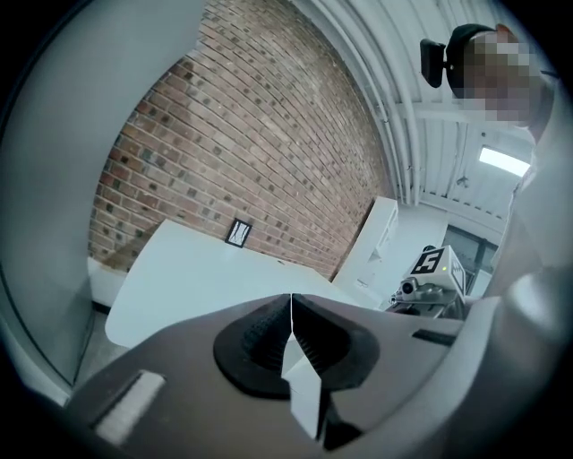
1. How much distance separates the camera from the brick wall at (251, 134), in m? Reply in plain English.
The brick wall at (251, 134) appears at a camera distance of 0.63 m.
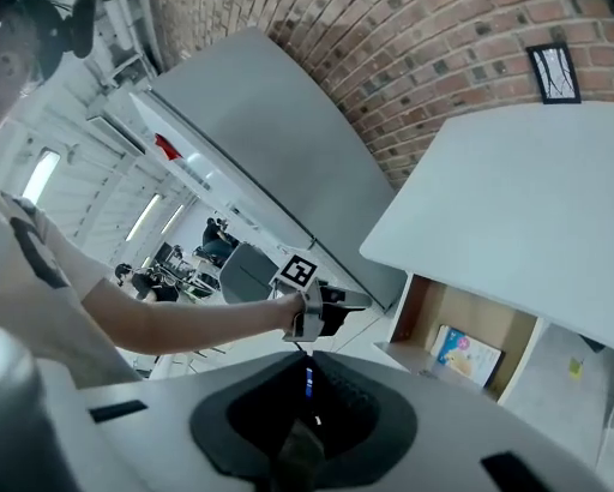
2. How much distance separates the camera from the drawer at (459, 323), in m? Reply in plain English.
The drawer at (459, 323) appears at a camera distance of 0.33 m.
